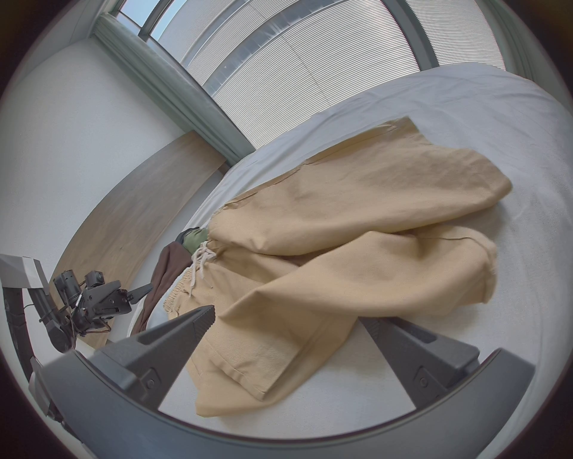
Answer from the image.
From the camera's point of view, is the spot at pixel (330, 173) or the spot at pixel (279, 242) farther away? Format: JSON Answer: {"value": "spot at pixel (330, 173)"}
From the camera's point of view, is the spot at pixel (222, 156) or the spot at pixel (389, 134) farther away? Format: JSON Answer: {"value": "spot at pixel (222, 156)"}
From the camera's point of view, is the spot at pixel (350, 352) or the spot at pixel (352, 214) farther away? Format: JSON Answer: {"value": "spot at pixel (352, 214)"}
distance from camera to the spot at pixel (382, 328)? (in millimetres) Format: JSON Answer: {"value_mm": 62}
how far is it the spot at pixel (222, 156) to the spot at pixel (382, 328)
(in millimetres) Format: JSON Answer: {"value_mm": 1411}
